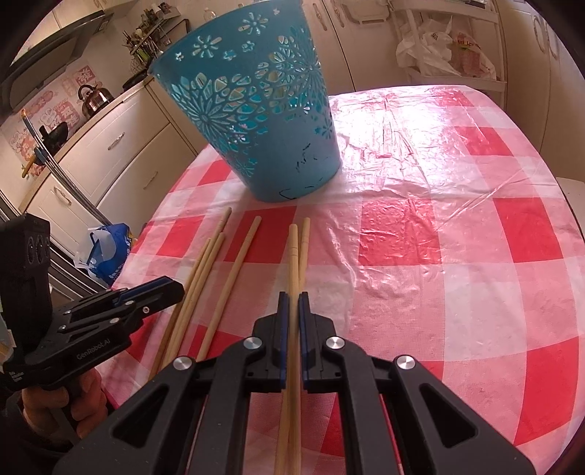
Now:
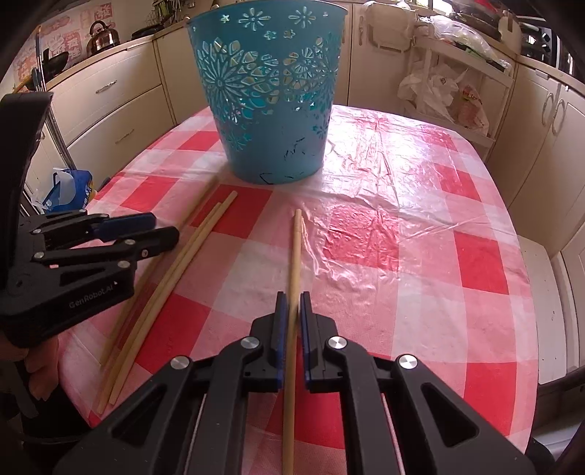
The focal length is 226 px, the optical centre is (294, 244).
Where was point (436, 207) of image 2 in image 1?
[469, 177]
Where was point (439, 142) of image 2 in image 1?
[453, 102]
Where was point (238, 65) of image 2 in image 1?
[212, 95]
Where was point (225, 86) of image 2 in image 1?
[211, 119]
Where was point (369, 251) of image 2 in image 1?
[407, 247]
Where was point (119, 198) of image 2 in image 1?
[154, 248]
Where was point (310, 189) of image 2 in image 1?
[334, 194]
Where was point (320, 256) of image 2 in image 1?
[356, 265]
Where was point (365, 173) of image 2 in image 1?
[386, 159]
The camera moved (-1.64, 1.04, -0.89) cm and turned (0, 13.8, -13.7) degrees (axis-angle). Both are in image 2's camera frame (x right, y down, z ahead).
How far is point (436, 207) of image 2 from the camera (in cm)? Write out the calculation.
Same point in image 1: (469, 177)
Lens distortion: too large to triangulate
Depth by eye ≈ 17.8 cm
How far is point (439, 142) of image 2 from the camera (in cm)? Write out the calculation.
Same point in image 1: (453, 102)
Lens distortion: too large to triangulate
Depth by eye ≈ 25.9 cm
